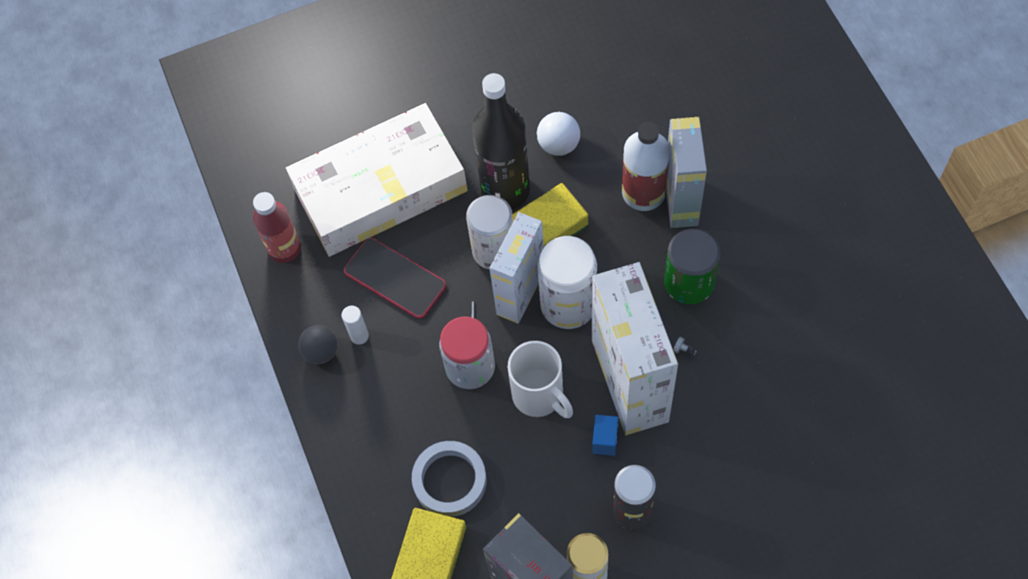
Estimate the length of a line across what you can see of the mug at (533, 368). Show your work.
Actual size ≈ 11.2 cm
Endpoints: (527, 341), (545, 415)
Size in the image = √((545 − 527)² + (415 − 341)²) = 76 px
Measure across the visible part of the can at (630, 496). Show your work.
Actual size ≈ 5.0 cm
Endpoints: (614, 495), (652, 498)
Size in the image = √((652 − 614)² + (498 − 495)²) = 38 px
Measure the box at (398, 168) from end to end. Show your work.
Actual size ≈ 23.9 cm
Endpoints: (306, 212), (449, 145)
Size in the image = √((449 − 306)² + (212 − 145)²) = 158 px
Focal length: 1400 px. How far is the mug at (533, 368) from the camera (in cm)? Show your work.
Depth = focal length × actual size / size in the image = 1400 × 11.2 / 76 = 206.3 cm
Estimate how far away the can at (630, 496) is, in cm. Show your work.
Depth = focal length × actual size / size in the image = 1400 × 5.0 / 38 = 184.2 cm
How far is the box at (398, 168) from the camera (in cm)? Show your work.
Depth = focal length × actual size / size in the image = 1400 × 23.9 / 158 = 211.8 cm
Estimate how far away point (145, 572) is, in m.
2.766
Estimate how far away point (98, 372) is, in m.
2.950
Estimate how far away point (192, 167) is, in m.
3.146
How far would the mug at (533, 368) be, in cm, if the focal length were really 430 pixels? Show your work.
Depth = focal length × actual size / size in the image = 430 × 11.2 / 76 = 63.4 cm
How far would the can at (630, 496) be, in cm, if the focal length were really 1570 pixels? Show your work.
Depth = focal length × actual size / size in the image = 1570 × 5.0 / 38 = 206.6 cm
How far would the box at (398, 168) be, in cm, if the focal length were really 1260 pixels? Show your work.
Depth = focal length × actual size / size in the image = 1260 × 23.9 / 158 = 190.6 cm
